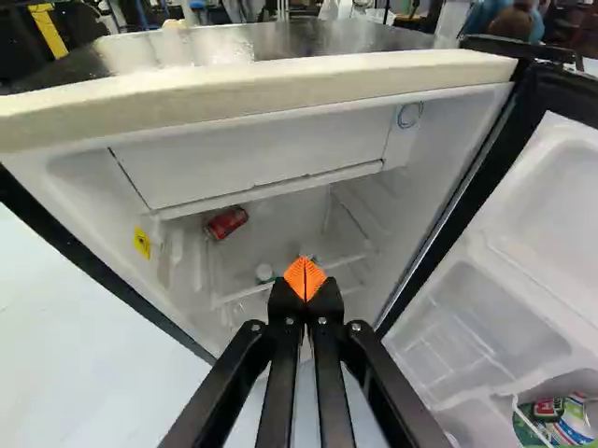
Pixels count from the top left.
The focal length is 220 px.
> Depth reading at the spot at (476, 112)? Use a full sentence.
The estimated depth of the spot at (476, 112) from the camera is 9.9 inches.
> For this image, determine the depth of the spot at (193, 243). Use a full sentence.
Along the camera's viewing axis, the spot at (193, 243) is 17.9 inches out.
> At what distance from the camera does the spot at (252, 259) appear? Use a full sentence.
Measured from the camera, the spot at (252, 259) is 28.2 inches away.
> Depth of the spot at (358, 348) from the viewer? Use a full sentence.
In this image, the depth of the spot at (358, 348) is roughly 4.6 inches.
